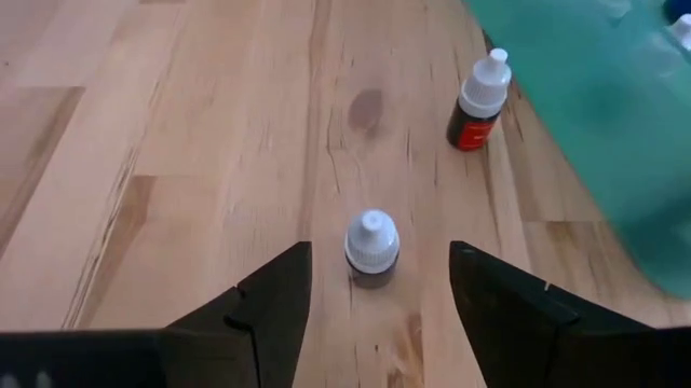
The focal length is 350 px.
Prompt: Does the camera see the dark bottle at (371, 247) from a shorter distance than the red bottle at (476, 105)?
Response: Yep.

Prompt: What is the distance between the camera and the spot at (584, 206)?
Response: Approximately 15.0 cm.

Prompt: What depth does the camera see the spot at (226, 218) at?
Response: Approximately 15.5 cm.

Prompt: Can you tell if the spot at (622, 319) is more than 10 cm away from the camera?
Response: Nope.

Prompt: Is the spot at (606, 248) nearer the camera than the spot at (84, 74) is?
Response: Yep.

